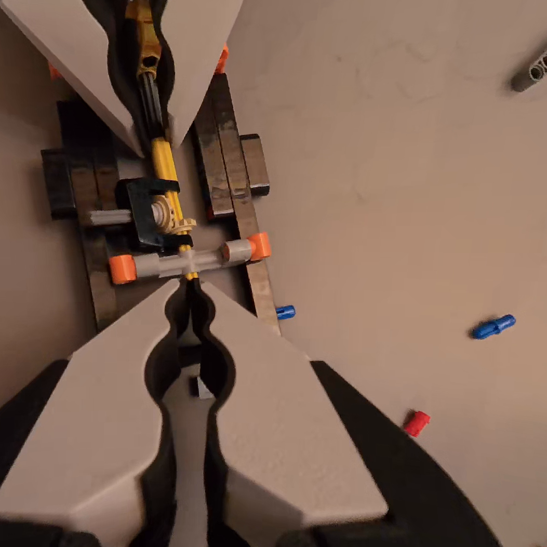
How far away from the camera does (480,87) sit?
20.8 centimetres

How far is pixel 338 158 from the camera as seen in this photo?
0.182 metres

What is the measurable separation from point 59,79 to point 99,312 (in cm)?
8.7

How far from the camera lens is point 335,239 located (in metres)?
0.176

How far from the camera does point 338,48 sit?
18.9cm

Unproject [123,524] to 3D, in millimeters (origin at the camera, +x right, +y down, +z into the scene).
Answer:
(-25, 42, 62)

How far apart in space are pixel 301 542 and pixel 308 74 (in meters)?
0.171

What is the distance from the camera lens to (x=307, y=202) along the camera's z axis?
0.174 metres

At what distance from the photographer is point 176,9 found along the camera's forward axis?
10.7cm

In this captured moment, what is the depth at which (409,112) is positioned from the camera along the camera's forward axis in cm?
19.5

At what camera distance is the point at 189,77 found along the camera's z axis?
0.404ft

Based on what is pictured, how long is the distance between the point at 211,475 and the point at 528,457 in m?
0.167

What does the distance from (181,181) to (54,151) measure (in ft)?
0.150

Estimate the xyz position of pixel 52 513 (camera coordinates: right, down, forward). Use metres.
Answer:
(-0.033, 0.036, 0.054)

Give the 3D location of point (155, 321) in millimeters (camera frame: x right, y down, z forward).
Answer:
(-31, 12, 102)

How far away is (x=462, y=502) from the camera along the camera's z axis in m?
0.069
